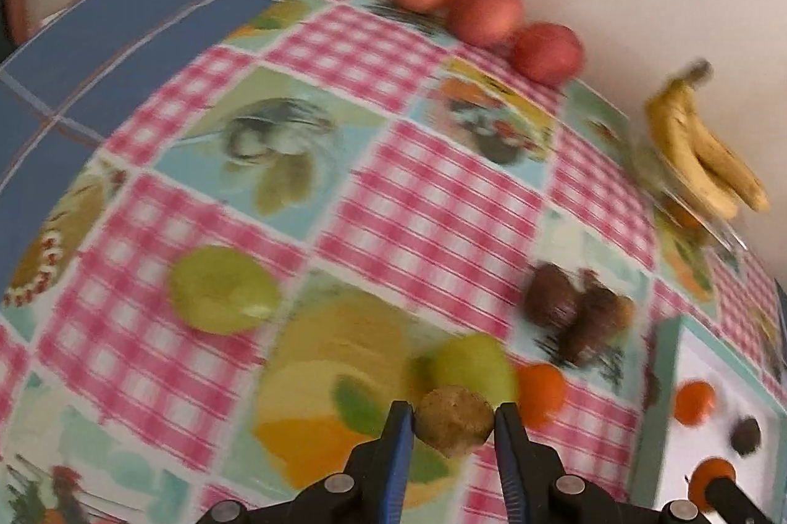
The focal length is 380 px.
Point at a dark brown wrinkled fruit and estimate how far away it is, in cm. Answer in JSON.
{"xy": [551, 297], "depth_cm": 21.6}
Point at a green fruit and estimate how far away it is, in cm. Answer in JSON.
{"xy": [221, 291], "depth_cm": 13.5}
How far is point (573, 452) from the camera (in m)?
0.220
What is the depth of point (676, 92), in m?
0.282
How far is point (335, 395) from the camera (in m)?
0.174
